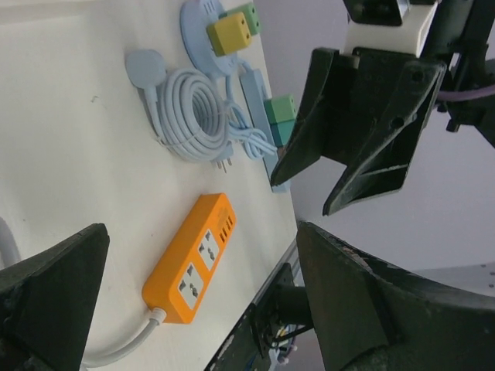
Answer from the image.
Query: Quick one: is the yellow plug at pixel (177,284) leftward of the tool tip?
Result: yes
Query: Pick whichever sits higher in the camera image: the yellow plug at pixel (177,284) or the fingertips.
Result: the fingertips
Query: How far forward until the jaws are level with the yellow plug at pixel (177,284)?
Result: 4.4 cm
